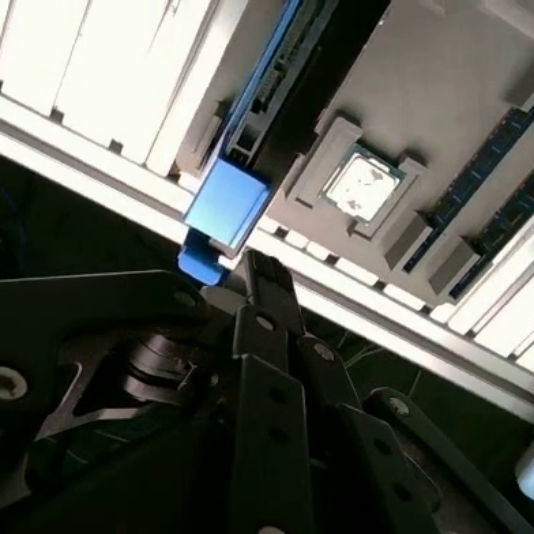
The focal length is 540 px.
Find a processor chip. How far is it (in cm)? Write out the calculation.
Position in the image: (364, 183)
Edge pixels: (344, 211), (379, 159)
Span in pixels = sqrt((379 - 344)**2 + (211 - 159)**2) = 63 px
Real span ~ 3.5 cm
Depth = focal length * real span / span in pixels = 540 * 3.5 / 63 = 30.0 cm
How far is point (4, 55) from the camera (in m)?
0.313
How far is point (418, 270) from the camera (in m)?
0.355
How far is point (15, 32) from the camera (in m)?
0.306
